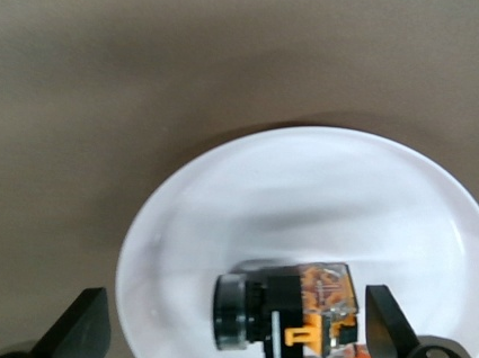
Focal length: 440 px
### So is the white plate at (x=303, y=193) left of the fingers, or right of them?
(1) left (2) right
2

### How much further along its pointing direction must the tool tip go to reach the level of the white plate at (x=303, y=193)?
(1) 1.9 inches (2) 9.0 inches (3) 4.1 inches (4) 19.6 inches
1

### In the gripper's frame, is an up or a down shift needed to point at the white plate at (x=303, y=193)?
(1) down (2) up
2

